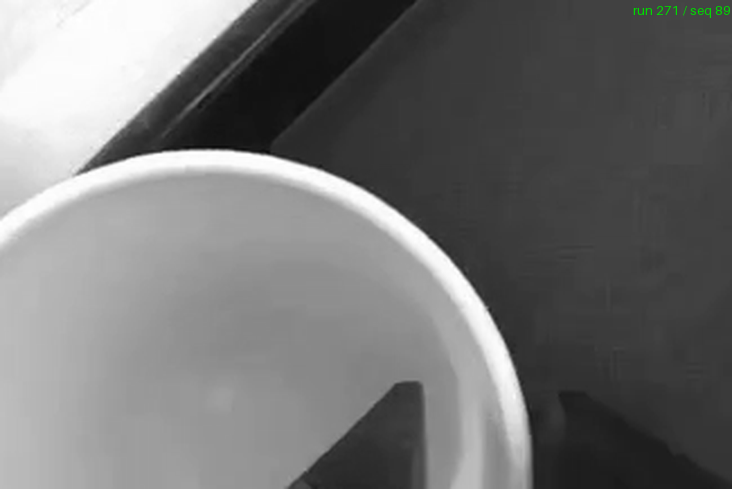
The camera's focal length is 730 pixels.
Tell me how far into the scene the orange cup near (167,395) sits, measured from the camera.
15.2 cm.
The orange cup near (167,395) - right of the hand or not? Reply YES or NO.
NO.
